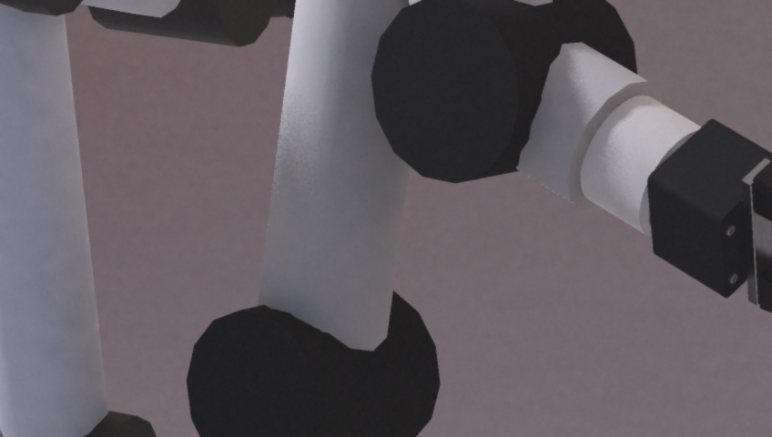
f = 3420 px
Q: Is the surface at column 388, row 348 out past 3 m from the camera? (yes/no)
A: No
Q: Is the surface at column 406, row 379 out past 2 m from the camera? (yes/no)
A: No
Q: Is the surface at column 340, row 66 out past 0.8 m from the camera? (yes/no)
A: Yes
Q: Is the surface at column 131, row 334 out past 4 m from the camera? (yes/no)
A: No
Q: Is the surface at column 541, row 196 out past 7.4 m from the camera? (yes/no)
A: No
Q: Is the surface at column 123, row 133 out past 8 m from the camera? (yes/no)
A: No
Q: What's the range from the camera to the surface at column 380, row 37? Use m.
A: Around 1.63 m
Q: How far from the surface at column 340, row 66 is the surface at column 131, row 334? Use m.
A: Around 0.96 m
